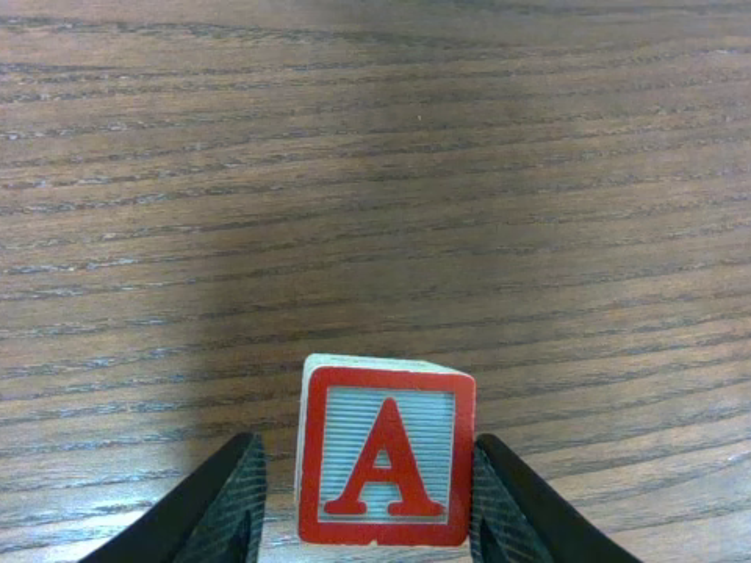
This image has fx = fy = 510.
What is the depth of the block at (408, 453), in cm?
8.7
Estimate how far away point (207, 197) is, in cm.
11.5
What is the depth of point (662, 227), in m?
0.130
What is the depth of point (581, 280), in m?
0.126
